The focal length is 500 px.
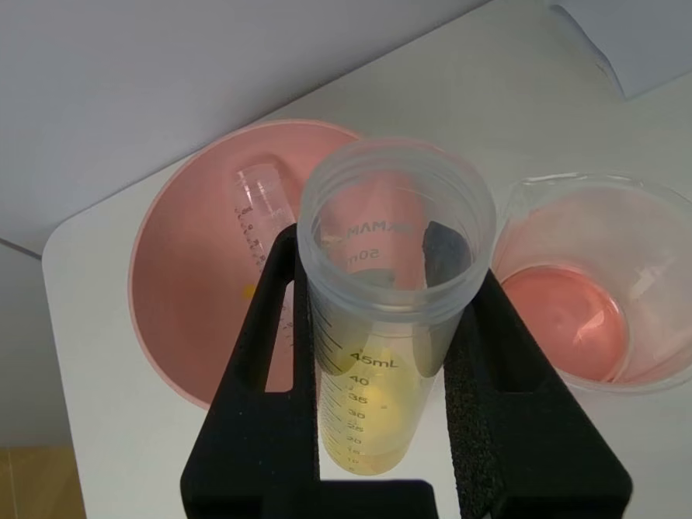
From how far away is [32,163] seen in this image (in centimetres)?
30.3

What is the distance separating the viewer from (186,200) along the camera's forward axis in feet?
0.892

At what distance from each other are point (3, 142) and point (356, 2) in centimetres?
22.5

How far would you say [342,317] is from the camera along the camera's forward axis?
0.092 metres

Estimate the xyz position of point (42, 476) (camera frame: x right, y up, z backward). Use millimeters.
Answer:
(-701, -501, -1125)

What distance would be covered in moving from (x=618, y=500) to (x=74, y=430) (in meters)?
0.332

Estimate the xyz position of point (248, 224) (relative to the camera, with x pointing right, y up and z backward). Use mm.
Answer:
(-53, 19, -267)

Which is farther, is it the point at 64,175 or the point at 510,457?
the point at 64,175

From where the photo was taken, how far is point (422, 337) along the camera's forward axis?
3.71 inches

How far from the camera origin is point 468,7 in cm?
34.8

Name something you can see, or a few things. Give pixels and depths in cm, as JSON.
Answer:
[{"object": "empty tube", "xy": [260, 210], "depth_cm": 26.9}]

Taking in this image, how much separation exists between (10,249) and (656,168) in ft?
1.428

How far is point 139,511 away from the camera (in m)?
0.289

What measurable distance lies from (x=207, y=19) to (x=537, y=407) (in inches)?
10.64

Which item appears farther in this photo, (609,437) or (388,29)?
(388,29)

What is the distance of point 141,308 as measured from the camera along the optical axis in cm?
24.6

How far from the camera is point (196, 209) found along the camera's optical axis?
10.97 inches
